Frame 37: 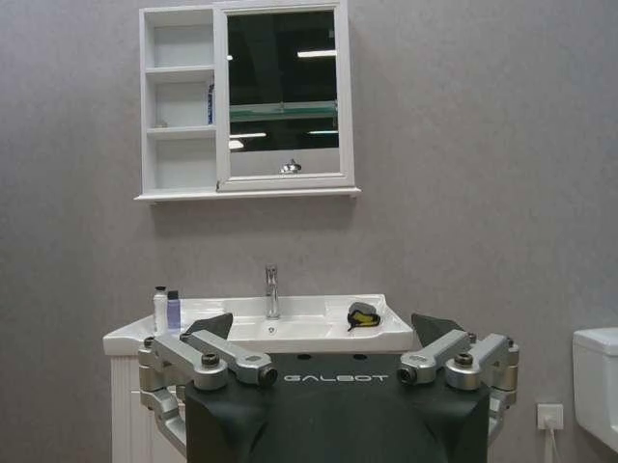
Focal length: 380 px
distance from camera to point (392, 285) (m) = 1.39
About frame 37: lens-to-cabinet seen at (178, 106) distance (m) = 1.42
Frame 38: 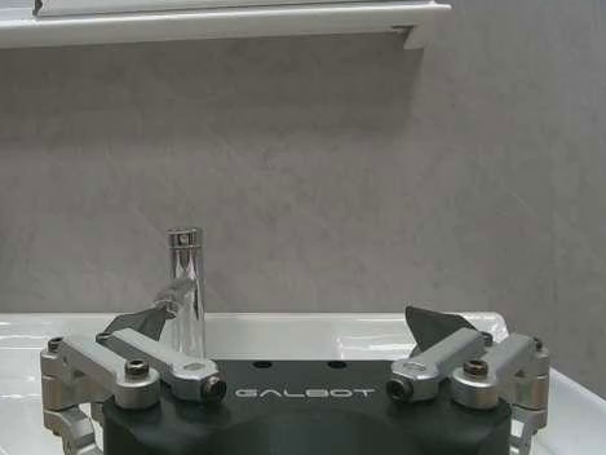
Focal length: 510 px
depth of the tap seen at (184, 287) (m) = 0.58
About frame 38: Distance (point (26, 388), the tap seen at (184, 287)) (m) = 0.24
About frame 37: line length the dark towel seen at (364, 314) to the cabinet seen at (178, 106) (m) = 1.02
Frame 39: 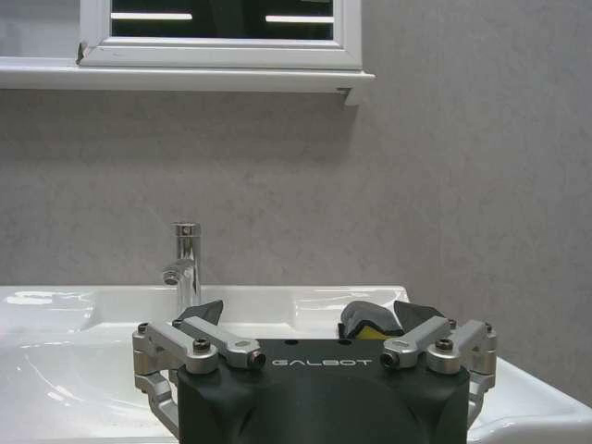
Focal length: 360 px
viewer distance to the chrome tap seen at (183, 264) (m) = 0.58
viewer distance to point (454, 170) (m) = 0.73
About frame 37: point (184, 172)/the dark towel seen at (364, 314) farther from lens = point (184, 172)
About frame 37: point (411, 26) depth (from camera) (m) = 1.39
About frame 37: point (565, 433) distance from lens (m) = 1.34
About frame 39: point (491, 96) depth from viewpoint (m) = 0.73
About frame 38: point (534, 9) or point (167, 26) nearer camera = point (167, 26)
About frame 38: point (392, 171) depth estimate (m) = 0.70
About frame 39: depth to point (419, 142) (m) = 0.73
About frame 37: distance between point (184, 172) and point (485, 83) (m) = 1.17
